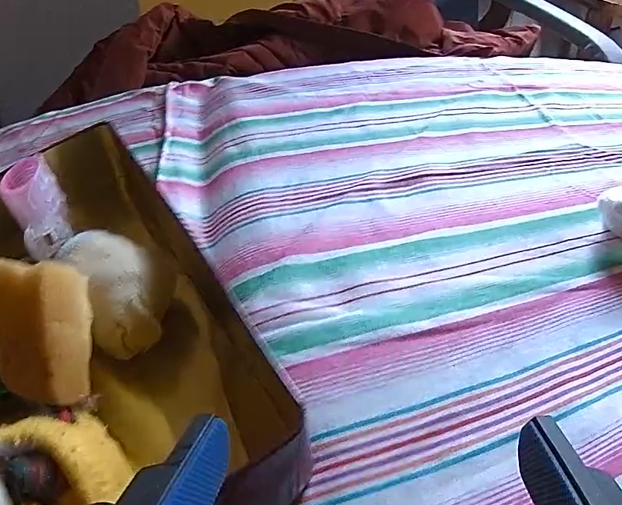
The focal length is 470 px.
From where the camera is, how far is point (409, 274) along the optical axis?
0.267 metres

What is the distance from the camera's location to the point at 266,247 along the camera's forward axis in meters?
0.284

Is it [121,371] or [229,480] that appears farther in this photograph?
[121,371]

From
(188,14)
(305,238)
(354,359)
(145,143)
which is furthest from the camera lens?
(188,14)

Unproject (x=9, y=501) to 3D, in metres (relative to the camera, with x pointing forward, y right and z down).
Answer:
(0.120, -0.106, 0.080)

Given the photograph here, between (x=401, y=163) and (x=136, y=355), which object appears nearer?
(x=136, y=355)

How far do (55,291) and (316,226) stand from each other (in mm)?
168

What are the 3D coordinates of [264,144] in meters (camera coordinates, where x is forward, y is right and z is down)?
(0.373, -0.038, -0.086)

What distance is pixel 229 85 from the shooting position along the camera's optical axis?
464 mm

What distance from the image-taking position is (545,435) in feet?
0.302

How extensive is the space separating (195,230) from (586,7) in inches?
41.10

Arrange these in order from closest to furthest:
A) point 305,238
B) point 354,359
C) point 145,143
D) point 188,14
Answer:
point 354,359 → point 305,238 → point 145,143 → point 188,14

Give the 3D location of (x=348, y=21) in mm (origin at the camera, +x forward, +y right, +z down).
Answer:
(582, 42, -312)

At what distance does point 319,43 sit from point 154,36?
0.733 ft

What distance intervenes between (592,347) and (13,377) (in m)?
0.296

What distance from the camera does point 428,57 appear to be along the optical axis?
0.547 m

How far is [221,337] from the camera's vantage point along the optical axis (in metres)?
0.240

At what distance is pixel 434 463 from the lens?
0.183 meters

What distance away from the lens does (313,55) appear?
56.7cm

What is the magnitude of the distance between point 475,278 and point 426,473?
123 millimetres

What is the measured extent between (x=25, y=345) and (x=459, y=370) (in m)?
0.204

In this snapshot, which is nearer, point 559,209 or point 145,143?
point 559,209

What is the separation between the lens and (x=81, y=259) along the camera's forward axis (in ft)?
0.748
